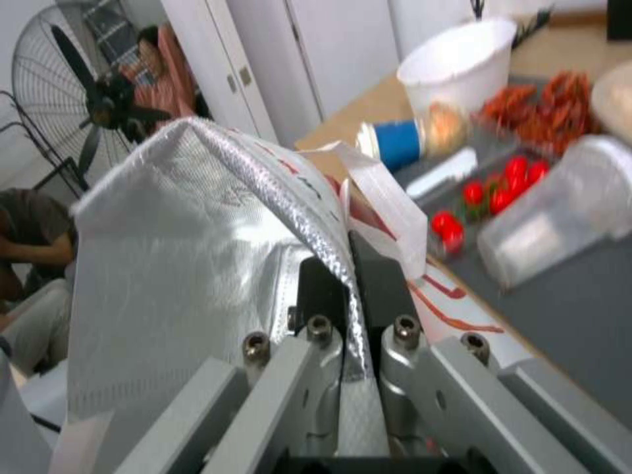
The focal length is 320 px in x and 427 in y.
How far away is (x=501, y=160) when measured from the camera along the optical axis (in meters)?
0.47

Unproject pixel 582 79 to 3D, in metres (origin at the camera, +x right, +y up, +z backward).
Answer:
(0.432, 0.193, -0.507)

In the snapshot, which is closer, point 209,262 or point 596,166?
point 209,262

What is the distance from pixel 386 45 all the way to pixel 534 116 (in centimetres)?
97.2

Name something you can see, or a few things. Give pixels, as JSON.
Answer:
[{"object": "white strap handle", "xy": [388, 198]}]

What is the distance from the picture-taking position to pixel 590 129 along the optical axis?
0.42 metres

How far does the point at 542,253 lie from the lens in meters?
0.32

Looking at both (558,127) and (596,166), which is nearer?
(596,166)

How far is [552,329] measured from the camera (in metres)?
0.31

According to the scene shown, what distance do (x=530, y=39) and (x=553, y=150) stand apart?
1.327 feet

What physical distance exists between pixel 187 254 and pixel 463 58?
0.72 meters

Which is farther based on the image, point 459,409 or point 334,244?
point 334,244

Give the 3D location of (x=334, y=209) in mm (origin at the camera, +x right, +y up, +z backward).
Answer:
(9, 10, -146)

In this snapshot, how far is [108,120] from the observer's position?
1157 millimetres

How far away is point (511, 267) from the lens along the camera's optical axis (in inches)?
13.05

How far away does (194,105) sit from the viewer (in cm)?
196.5

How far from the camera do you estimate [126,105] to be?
1189 mm

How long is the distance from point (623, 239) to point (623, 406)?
0.15 metres
